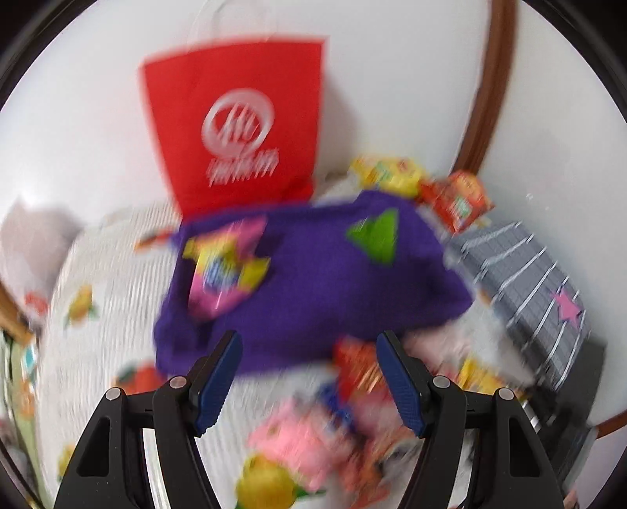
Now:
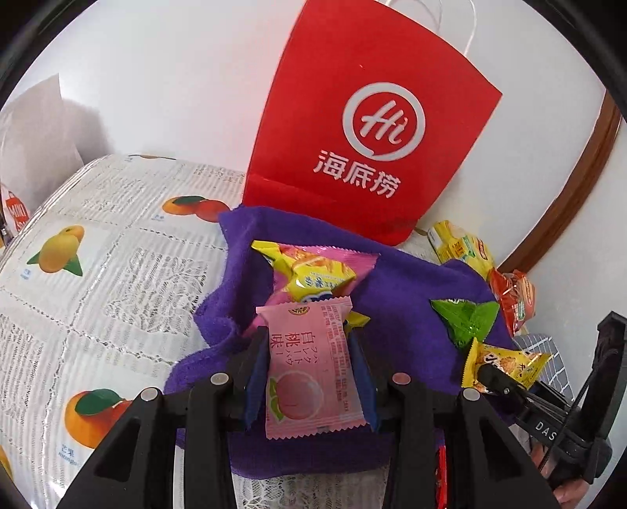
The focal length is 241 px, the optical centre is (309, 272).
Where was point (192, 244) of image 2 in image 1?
[157, 264]
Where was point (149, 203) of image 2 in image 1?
[125, 250]
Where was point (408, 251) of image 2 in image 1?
[325, 198]
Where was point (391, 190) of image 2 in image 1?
[272, 164]
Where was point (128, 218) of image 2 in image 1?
[115, 266]
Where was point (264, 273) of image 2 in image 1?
hidden
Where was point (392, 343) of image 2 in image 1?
[304, 277]
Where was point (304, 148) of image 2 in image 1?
[197, 170]
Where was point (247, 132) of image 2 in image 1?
hidden
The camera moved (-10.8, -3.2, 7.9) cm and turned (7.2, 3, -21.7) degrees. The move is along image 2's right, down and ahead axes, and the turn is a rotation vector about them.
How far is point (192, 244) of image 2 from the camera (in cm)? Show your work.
In image 1: (157, 264)
Lens distortion: too large to triangulate
Depth ≈ 21.1 cm
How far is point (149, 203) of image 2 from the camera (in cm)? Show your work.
In image 1: (125, 250)
Lens distortion: too large to triangulate
Depth ≈ 22.5 cm
